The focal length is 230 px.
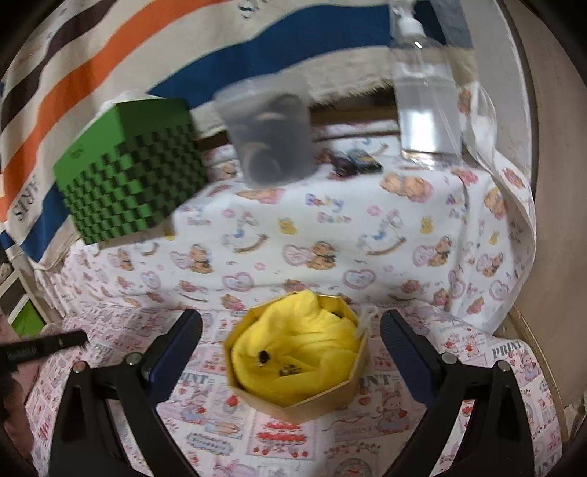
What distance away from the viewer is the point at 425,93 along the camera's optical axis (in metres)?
0.159

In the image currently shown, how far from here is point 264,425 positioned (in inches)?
5.64

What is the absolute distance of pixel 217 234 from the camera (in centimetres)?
21.7

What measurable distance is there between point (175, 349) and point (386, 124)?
31.0cm

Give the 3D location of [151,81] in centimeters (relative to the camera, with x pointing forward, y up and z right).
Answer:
(20.1, 23.2, -19.6)

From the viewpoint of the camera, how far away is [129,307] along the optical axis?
0.986 ft

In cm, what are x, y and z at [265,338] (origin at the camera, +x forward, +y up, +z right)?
(20.4, -8.8, -2.5)

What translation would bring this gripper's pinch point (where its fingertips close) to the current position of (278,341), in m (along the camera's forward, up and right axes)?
(0.076, -0.055, -0.014)

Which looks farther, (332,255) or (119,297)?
(119,297)

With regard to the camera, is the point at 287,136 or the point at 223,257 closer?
the point at 287,136

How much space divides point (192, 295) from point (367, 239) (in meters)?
0.224

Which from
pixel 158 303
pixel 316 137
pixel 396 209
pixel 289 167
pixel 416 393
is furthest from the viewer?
pixel 158 303

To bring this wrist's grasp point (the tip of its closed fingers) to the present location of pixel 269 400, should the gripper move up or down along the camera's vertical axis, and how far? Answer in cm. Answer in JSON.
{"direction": "down", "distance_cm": 7.4}

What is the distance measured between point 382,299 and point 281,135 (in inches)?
8.17

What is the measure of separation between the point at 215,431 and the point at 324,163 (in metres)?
0.299

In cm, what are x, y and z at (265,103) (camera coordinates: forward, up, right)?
(16.2, 12.3, -2.3)

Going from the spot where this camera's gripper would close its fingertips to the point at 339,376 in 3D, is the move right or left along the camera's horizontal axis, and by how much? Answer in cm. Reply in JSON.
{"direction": "right", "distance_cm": 3.4}

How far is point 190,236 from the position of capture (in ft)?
0.723

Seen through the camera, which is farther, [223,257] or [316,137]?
[316,137]

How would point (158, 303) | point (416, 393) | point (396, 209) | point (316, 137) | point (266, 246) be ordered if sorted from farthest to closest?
point (158, 303), point (316, 137), point (266, 246), point (396, 209), point (416, 393)

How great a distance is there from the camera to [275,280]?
0.788 ft

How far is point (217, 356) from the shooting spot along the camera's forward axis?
21.6 centimetres

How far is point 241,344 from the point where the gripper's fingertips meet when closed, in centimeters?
9.6

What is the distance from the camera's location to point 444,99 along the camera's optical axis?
15.2 cm

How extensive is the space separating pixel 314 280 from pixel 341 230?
0.070 m

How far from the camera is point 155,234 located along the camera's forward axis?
223 millimetres

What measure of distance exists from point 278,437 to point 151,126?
1.025ft
